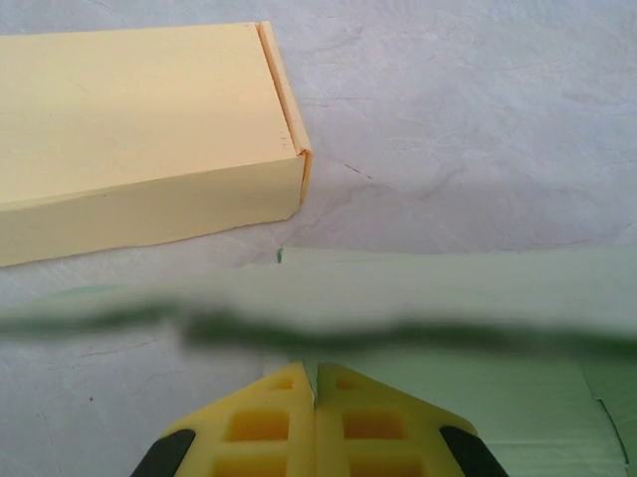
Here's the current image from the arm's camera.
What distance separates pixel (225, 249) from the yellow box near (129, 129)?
0.069 m
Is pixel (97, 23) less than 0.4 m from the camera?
yes
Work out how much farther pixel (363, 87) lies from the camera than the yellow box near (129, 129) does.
0.092 m
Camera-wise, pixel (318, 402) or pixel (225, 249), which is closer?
pixel (318, 402)
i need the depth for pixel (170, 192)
0.167 m
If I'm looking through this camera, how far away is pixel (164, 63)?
0.192 m
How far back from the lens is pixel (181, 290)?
0.180 m
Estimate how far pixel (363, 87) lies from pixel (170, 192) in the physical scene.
0.157 m
